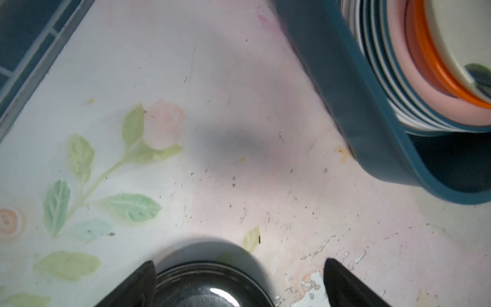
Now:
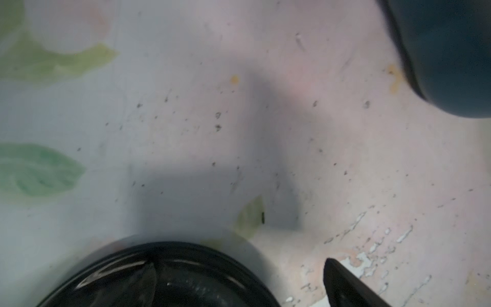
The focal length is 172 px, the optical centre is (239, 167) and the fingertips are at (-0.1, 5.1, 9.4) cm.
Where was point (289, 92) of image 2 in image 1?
[275, 165]
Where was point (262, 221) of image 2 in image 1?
[259, 242]
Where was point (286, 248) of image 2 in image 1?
[274, 261]
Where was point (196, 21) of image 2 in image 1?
[223, 130]
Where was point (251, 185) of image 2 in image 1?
[252, 219]
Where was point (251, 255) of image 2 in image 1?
[251, 264]
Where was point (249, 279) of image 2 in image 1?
[250, 279]
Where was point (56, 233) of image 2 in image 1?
[144, 242]
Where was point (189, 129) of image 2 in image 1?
[217, 186]
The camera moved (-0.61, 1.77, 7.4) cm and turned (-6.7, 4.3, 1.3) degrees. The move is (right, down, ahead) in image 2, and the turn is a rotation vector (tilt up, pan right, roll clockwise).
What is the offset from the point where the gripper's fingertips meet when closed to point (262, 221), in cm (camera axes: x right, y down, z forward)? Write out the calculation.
Match in image 1: (259, 242)
Lens distortion: small
Without the rotation = (259, 242) rotated by (6.7, -4.3, -1.3) degrees = (247, 218)
Shift in x = 247 − 262 = -15 px
Pixels from centre = 247 − 239 = 8 px
Depth = (focal length × move right − pixels from centre × move ahead) / shift = (172 × (-0.61) − 8 × 7.4) / (-15) = (-104.92 − 59.2) / (-15) = -164.12 / (-15) = 10.9 cm
Right of the camera ≈ 1.5 cm
Down from the camera ≈ 3.2 cm
From the fingertips = (right, down, depth) − fingertips = (1.5, 3.2, 10.9) − (-0.1, 5.1, 9.4) = (1.6, -1.9, 1.5) cm
Would the fingertips close on that exact spot? no
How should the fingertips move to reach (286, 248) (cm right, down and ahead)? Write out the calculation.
Match in image 1: (274, 261)
Lens distortion: small
Without the rotation = (274, 261) rotated by (6.7, -4.3, -1.3) degrees = (261, 235)
Shift in x = 261 − 286 = -25 px
Pixels from centre = 261 − 239 = 22 px
Depth = (focal length × move right − pixels from centre × move ahead) / shift = (172 × (-0.61) − 22 × 7.4) / (-25) = (-104.92 − 162.8) / (-25) = -267.72 / (-25) = 10.7 cm
Right of the camera ≈ 3.0 cm
Down from the camera ≈ 4.7 cm
From the fingertips = (right, down, depth) − fingertips = (3.0, 4.7, 10.7) − (-0.1, 5.1, 9.4) = (3.1, -0.4, 1.3) cm
Would the fingertips close on that exact spot? maybe
